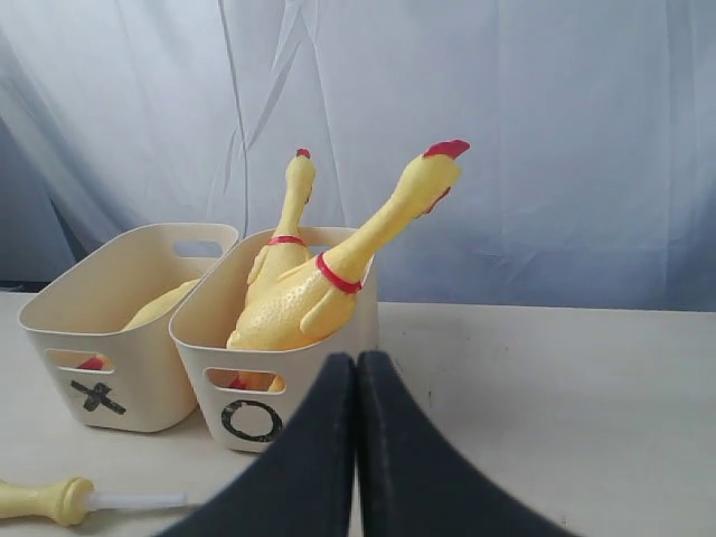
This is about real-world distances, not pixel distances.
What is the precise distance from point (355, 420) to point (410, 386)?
1.826 feet

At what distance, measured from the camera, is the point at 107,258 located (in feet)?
2.33

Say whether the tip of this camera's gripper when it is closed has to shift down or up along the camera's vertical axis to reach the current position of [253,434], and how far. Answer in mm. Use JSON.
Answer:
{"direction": "down", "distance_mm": 154}

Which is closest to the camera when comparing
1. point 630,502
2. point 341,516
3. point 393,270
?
point 341,516

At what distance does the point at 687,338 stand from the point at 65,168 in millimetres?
1030

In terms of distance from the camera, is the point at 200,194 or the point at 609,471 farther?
the point at 200,194

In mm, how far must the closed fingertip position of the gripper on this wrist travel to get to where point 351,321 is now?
400

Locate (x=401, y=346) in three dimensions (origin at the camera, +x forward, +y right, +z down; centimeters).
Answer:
(70.2, 5.6, 12.9)

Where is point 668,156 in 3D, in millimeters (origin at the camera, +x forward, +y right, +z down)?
(723, 405, -116)

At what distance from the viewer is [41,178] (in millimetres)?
1057

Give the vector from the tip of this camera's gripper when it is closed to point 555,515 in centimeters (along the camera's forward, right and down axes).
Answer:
(35.3, 16.9, 19.8)

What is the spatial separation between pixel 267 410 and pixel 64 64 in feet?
2.34

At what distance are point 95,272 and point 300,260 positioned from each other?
26.9 cm

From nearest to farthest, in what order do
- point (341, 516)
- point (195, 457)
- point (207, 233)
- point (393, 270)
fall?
1. point (341, 516)
2. point (195, 457)
3. point (207, 233)
4. point (393, 270)

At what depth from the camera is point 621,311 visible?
28.27 inches

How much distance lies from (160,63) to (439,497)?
900mm

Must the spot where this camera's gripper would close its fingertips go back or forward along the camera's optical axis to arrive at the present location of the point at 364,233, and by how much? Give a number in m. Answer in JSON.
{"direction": "forward", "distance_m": 0.363}

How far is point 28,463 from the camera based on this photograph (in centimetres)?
59.0

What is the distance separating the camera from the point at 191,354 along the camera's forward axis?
502 mm

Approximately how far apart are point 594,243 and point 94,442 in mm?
703

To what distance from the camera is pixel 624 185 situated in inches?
29.80

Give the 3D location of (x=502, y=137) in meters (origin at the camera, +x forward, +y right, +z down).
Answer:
(0.761, 0.201, -0.149)

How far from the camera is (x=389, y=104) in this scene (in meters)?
0.78

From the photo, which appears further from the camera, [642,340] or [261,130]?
[261,130]

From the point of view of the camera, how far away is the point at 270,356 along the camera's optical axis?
1.571ft

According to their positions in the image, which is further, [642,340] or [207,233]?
[207,233]

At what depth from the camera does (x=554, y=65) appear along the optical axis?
0.70 m
